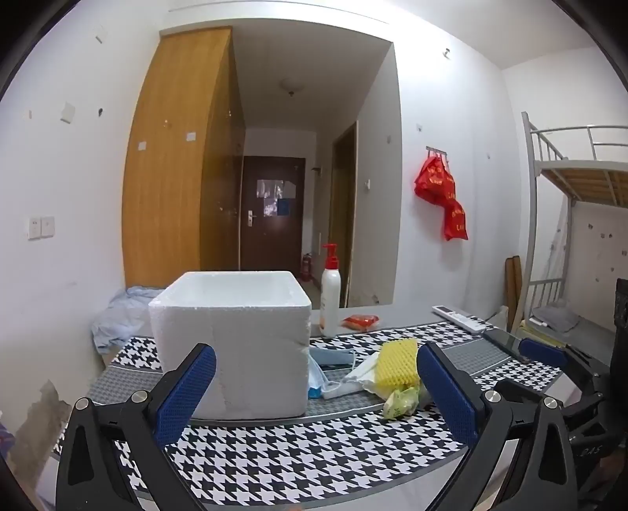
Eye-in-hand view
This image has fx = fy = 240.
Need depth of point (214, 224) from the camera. 5.8 feet
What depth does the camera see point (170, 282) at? 4.5 feet
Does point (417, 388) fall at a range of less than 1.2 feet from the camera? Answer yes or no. yes
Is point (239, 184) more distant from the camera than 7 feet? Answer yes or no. yes
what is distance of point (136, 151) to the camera 3.6 feet
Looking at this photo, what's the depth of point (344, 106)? 7.8 feet
